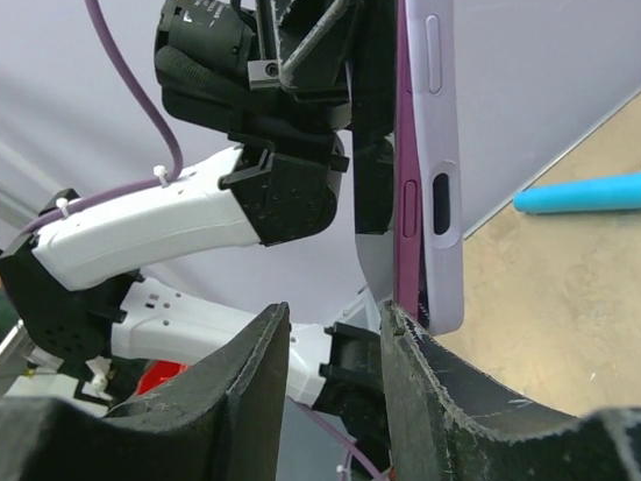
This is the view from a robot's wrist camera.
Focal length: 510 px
What is the direct line distance between the surface at (119, 287) and the cased phone at (429, 140)? Measure in centimetres. Format: JSON
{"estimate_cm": 39.0}
Between the surface at (472, 191) and the cased phone at (429, 140), which is nearer the lens? Format: JSON
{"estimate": "cased phone at (429, 140)"}
Please report the distance between the lens and the surface at (168, 254). Measure in centimetres. Format: JSON
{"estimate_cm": 38.8}
the depth at the surface at (501, 61)? Measure in centimetres. Format: JSON
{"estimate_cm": 62.7}
Pick the nearer of the surface at (347, 65) and the surface at (184, 97). Format: JSON
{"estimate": "surface at (347, 65)"}
